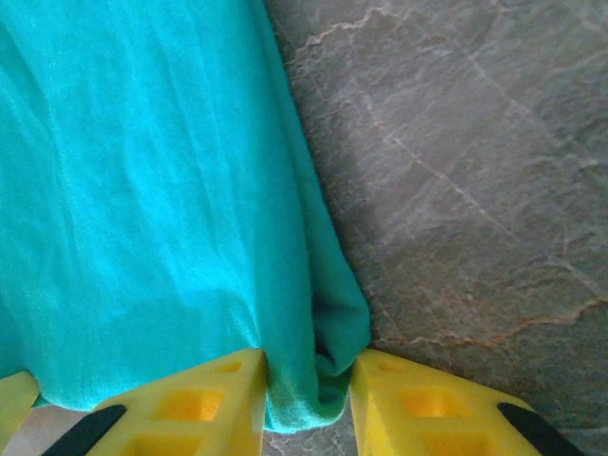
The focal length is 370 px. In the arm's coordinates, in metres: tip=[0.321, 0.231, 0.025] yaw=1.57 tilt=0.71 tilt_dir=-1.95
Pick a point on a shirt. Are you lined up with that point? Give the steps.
Shirt: at (142, 190)
Spot straight below the gripper: (309, 364)
Gap right in the picture ~ -0.065 m
Gap up in the picture ~ 0.040 m
Picture right, in the arm's axes = (cos(yaw), sin(yaw)) = (cos(1.57), sin(1.57)) = (0.001, 1.000)
Picture up, in the arm's axes = (-sin(yaw), cos(yaw)) = (-1.000, 0.001)
Move = gap right * picture right + gap up * picture up = -0.065 * (0.001, 1.000) + 0.040 * (-1.000, 0.001) = (-0.040, -0.065) m
Goal = tip + move = (0.321, 0.231) + (-0.040, -0.065) = (0.281, 0.166) m
Length of the move = sqrt((-0.040)**2 + (-0.065)**2) = 0.076 m
Lined up (within 0.02 m)? 0.076 >= 0.02, so no
